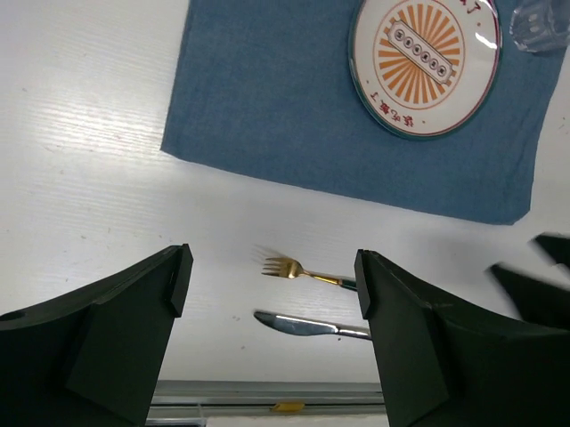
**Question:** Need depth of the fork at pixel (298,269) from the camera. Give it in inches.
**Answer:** 16.7

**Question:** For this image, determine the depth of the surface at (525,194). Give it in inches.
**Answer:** 18.7

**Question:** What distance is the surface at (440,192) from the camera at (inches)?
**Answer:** 17.7

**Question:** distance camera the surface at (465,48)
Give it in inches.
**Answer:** 16.6

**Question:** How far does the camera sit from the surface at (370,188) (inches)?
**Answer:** 16.7

